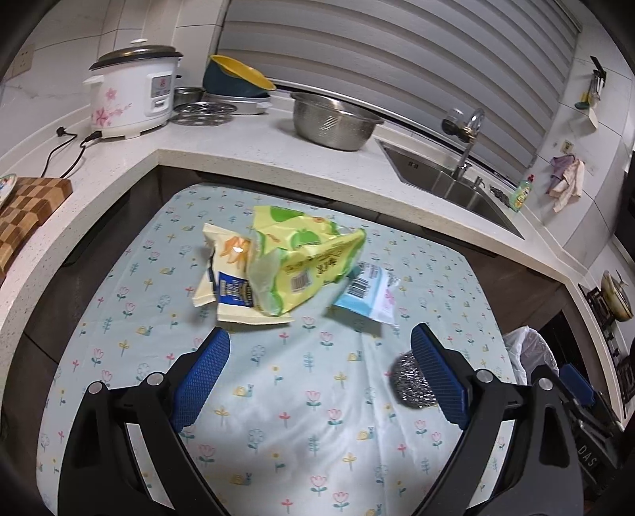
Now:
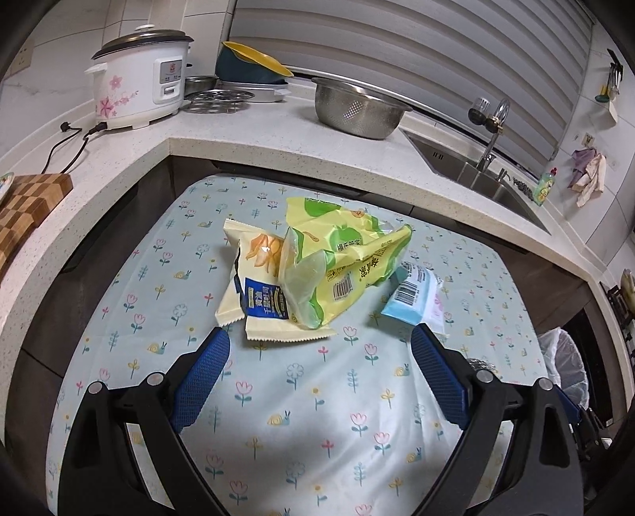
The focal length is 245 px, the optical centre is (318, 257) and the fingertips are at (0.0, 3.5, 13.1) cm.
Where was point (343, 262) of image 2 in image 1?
[296, 258]
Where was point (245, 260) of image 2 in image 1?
[219, 257]
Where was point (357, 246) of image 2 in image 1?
[311, 246]
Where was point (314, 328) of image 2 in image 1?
[275, 315]
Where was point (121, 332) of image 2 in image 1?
[114, 317]
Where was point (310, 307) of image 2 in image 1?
[271, 296]
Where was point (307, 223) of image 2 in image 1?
[271, 227]
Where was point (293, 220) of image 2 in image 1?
[260, 224]
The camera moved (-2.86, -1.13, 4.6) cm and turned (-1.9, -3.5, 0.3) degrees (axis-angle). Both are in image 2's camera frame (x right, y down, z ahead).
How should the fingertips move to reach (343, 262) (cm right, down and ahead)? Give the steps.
Same point in image 1: (296, 258)
Lens distortion: small
With the camera's turn undone = (296, 258) rotated by (1.9, 3.5, -0.3) degrees = (311, 250)
Shift in x = 311 − 343 = -32 px
Pixels from centre = 311 − 318 = -7 px
Depth = (focal length × move right − pixels from centre × move ahead) ÷ shift = (245 × (-2.86) − (-7) × 4.6) ÷ (-32) = (-700.7 − (-32.2)) ÷ (-32) = -668.5 ÷ (-32) = 20.9 cm
Right of the camera = (x − centre x) × depth ÷ focal length = (343 − 318) × 20.9 ÷ 245 = 2.1 cm
Down from the camera = (y − centre y) × depth ÷ focal length = (262 − 257) × 20.9 ÷ 245 = 0.4 cm
Offset = (right, down, depth) − fingertips = (2.1, 0.4, 20.9) − (0.0, 3.5, 13.1) = (2.1, -3.1, 7.8) cm
Is that point where the fingertips would close? no
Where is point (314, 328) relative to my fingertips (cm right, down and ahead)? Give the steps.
Same point in image 1: (275, 315)
Lens distortion: too large to triangulate
Depth ≈ 22.9 cm
Right of the camera ≈ -0.3 cm
Down from the camera ≈ 6.8 cm
Offset = (right, down, depth) − fingertips = (-0.3, 6.8, 22.9) − (0.0, 3.5, 13.1) = (-0.3, 3.3, 9.8) cm
Is that point where the fingertips would close? no
